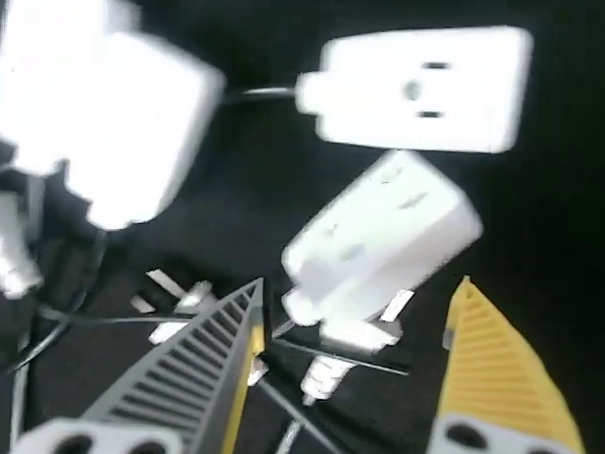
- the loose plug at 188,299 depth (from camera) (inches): 5.7
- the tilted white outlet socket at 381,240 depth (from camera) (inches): 4.6
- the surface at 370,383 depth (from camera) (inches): 6.1
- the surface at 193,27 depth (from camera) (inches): 5.3
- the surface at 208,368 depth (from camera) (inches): 3.7
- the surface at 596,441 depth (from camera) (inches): 5.9
